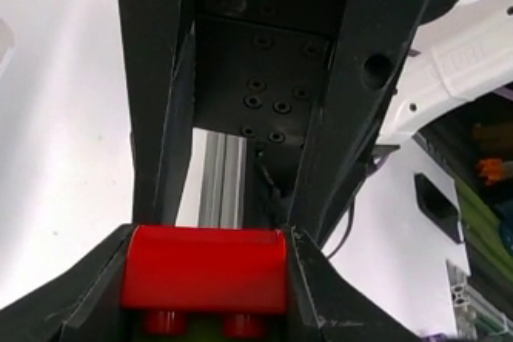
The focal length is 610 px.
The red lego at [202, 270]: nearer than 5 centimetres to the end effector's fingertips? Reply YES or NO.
YES
